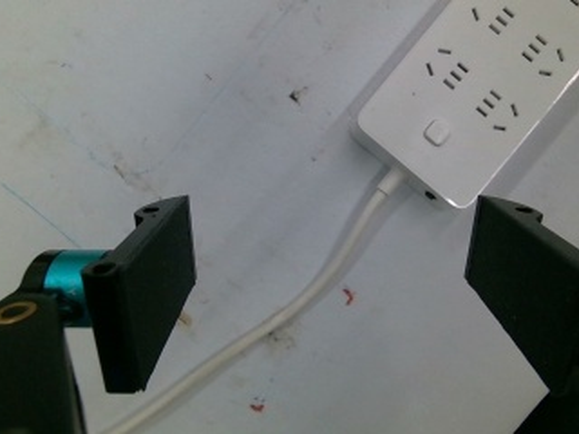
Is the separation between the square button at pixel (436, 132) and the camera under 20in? yes
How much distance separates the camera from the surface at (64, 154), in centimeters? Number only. 25.8
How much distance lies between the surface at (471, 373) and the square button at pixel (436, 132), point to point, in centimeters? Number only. 15.7
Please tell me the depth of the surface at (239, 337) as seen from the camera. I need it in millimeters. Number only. 255
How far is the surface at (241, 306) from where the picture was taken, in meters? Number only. 0.256
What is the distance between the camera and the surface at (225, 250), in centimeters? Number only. 25.6
